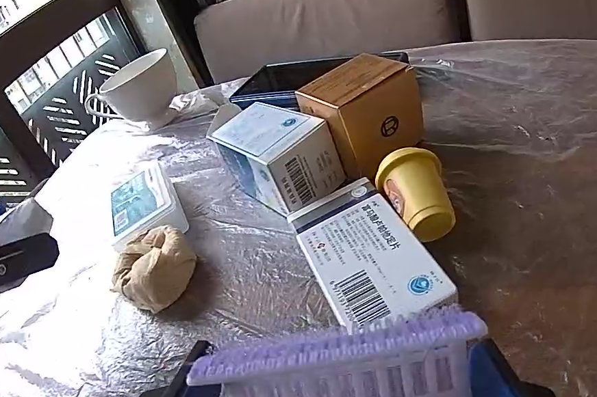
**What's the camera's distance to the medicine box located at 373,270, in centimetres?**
18.8 centimetres

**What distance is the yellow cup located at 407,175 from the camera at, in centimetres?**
20.7 centimetres

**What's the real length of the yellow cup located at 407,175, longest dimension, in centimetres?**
4.9 centimetres

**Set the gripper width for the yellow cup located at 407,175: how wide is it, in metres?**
0.029 metres

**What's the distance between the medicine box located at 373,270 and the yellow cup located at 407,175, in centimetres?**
5.3 centimetres

